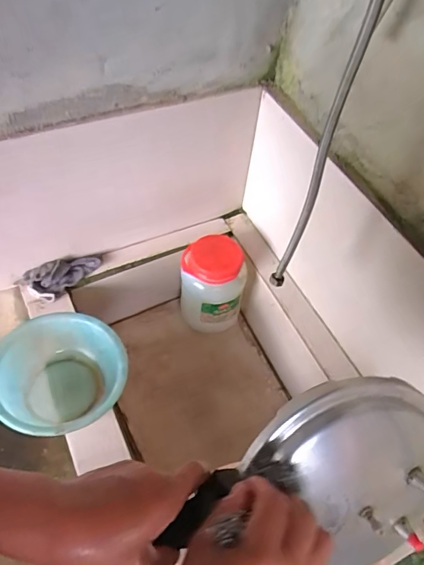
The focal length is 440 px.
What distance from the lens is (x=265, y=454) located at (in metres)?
0.374

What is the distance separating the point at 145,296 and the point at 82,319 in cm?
37.3

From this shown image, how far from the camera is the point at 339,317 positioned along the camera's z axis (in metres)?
1.012

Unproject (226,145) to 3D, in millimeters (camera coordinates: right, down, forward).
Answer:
(35, -325, 1050)

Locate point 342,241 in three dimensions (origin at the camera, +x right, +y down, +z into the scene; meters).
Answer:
(0.281, -0.088, 0.952)

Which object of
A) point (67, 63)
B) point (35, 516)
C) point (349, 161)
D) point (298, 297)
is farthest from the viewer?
point (298, 297)

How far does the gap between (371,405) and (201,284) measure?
0.788 m

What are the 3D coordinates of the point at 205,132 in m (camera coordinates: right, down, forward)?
(-0.014, -0.336, 0.987)

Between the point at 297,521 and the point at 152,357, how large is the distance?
958 millimetres

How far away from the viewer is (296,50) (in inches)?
37.30

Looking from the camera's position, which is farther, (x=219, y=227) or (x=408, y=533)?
(x=219, y=227)

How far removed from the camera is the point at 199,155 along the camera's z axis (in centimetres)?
105.8

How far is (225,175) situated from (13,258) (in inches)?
22.48

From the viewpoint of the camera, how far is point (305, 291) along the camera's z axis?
41.43 inches

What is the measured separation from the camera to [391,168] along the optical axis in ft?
2.631

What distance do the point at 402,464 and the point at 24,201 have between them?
913mm

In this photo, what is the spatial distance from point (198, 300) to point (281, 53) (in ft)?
2.068

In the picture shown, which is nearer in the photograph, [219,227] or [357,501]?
[357,501]

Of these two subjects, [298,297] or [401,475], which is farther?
[298,297]

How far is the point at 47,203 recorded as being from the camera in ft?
3.383

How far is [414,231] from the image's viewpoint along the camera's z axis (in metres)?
0.780

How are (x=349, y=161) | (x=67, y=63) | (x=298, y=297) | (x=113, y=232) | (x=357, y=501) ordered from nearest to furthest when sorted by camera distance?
(x=357, y=501) < (x=67, y=63) < (x=349, y=161) < (x=298, y=297) < (x=113, y=232)

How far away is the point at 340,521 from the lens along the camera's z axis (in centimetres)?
38.9
